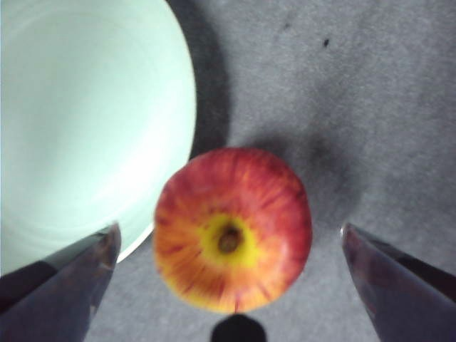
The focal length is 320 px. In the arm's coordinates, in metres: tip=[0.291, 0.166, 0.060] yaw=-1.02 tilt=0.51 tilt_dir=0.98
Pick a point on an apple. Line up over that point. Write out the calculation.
Apple: pixel (233, 229)
Where the gripper would land: (233, 231)
Error right in the picture ≈ 0.002 m
Error up in the picture ≈ 0.002 m
Picture right, in the arm's axes = (cos(yaw), sin(yaw)) = (cos(-1.02), sin(-1.02)) = (0.523, -0.852)
Picture up, in the arm's axes = (-sin(yaw), cos(yaw)) = (0.852, 0.523)
Move = error right · picture right + error up · picture up = 0.002 · (0.523, -0.852) + 0.002 · (0.852, 0.523) = (0.003, -0.001) m
Target = tip + move = (0.291, 0.166) + (0.003, -0.001) = (0.294, 0.165) m
Distance to move = √(0.003² + (-0.001)²) = 0.003 m
Lined up to begin with (within 0.02 m)? 0.003 < 0.02, so yes
